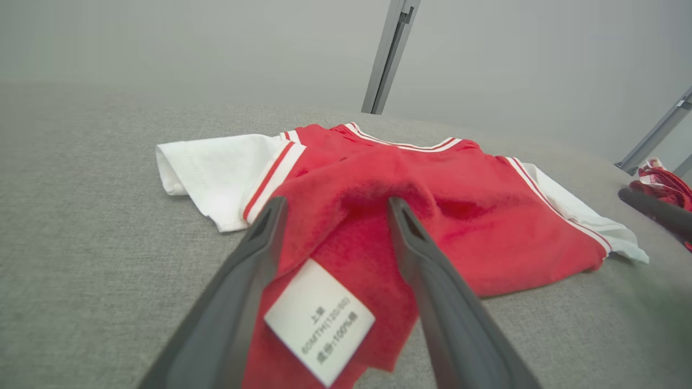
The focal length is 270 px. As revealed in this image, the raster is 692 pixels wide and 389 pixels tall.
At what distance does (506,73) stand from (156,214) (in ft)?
2.690

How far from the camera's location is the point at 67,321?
118 mm

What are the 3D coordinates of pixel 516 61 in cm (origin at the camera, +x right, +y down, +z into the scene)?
(44.0, -32.5, 67.4)

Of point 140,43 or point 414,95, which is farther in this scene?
point 414,95

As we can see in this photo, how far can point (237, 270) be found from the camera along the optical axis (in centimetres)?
7.1

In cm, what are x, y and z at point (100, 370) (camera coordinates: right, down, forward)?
(-10.7, 8.0, 10.8)

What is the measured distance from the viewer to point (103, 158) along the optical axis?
0.668 feet

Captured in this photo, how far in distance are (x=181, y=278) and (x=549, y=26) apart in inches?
34.72

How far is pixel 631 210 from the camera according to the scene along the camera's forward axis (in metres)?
0.325

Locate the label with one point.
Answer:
(319, 321)

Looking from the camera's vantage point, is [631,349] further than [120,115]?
No

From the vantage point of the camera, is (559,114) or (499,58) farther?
(559,114)

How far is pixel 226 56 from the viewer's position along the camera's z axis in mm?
571

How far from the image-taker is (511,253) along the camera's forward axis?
0.193m

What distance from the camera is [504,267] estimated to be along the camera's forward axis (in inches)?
7.20

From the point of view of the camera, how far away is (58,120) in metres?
0.236

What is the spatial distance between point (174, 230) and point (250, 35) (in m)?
0.529

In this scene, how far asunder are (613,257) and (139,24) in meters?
0.816
